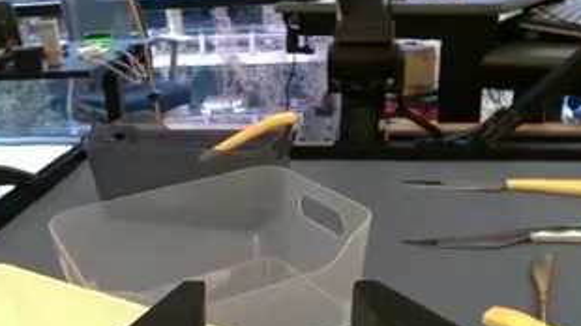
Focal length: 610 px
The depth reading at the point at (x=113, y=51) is 2.276 m.
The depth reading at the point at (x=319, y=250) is 0.473 m.
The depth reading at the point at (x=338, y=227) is 0.464 m.
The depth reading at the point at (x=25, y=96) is 3.452 m.
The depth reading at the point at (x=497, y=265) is 0.509 m.
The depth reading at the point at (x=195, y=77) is 3.399 m.
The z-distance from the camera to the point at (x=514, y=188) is 0.662 m.
